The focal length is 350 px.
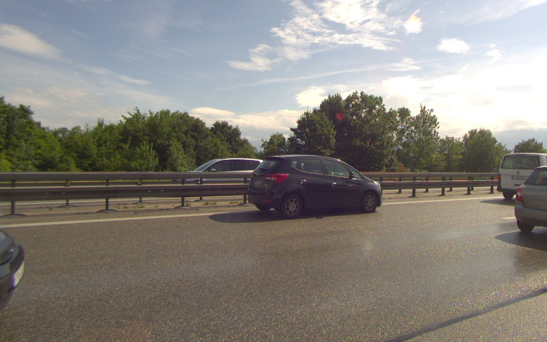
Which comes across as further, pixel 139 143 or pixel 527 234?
pixel 139 143

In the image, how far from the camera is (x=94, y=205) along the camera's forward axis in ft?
34.3

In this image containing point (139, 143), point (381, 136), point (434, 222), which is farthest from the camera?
point (139, 143)

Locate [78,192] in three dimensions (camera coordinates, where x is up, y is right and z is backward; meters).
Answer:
(-0.51, -4.93, -9.19)

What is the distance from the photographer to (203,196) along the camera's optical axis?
13199 millimetres

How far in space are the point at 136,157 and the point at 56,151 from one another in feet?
54.6

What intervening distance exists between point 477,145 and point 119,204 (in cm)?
6379

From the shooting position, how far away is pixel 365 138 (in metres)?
44.7

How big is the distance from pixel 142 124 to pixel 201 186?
2205 inches

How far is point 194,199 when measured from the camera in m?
12.3

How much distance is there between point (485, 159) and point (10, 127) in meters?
73.0

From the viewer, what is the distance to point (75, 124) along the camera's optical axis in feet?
251

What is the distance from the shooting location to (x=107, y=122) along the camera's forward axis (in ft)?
225

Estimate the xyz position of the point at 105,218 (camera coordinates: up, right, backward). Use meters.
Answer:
(-1.03, -3.83, -8.25)

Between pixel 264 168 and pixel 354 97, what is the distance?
43300mm

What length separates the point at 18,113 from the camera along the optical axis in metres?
50.9

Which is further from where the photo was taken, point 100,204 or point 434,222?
point 100,204

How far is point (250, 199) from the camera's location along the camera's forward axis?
8.50 metres

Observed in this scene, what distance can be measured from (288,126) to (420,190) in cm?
2915

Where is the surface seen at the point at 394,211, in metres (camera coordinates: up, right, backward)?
(-1.12, 3.43, -9.65)

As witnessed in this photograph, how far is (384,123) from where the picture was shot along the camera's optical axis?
1783 inches

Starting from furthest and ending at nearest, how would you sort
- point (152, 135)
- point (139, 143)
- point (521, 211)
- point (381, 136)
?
point (152, 135), point (139, 143), point (381, 136), point (521, 211)

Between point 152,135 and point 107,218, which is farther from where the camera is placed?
point 152,135
